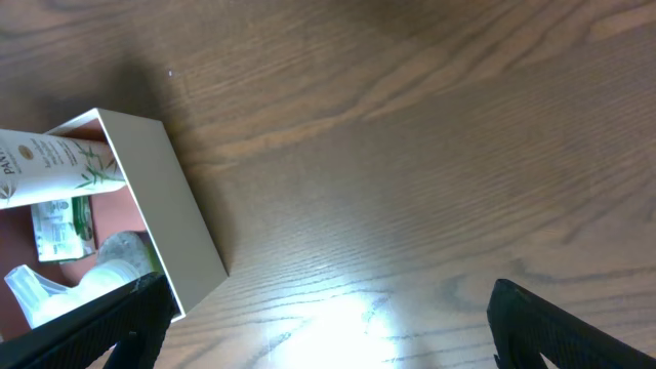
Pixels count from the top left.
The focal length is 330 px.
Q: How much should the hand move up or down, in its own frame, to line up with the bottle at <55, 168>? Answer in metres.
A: 0.025 m down
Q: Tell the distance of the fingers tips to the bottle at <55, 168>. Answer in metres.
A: 0.267 m
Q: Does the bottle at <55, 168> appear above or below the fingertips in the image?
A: above
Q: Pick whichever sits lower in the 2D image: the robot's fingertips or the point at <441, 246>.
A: the robot's fingertips
